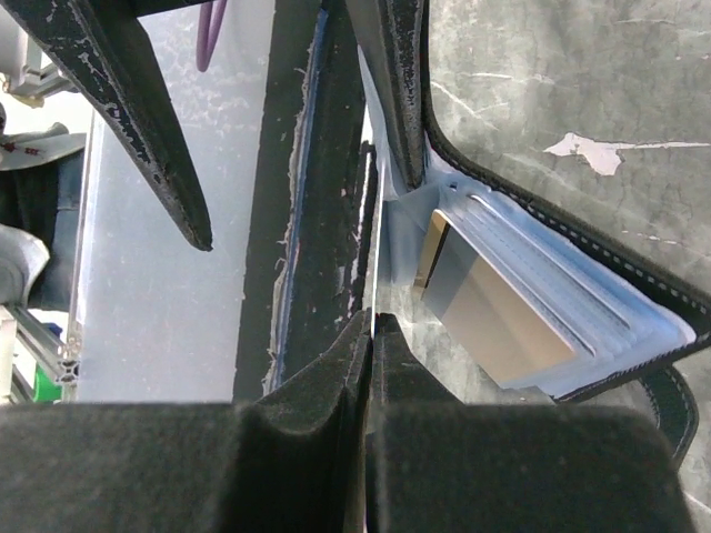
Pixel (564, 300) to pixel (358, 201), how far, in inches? It's about 7.4 inches.
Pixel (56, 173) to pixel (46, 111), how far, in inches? It's about 4.7 inches.
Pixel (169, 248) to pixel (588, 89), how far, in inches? It's about 15.6 inches.
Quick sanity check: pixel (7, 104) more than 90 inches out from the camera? No.
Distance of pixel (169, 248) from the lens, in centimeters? 47.6 centimeters.
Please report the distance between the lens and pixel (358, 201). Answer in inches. Roughly 11.6 inches.
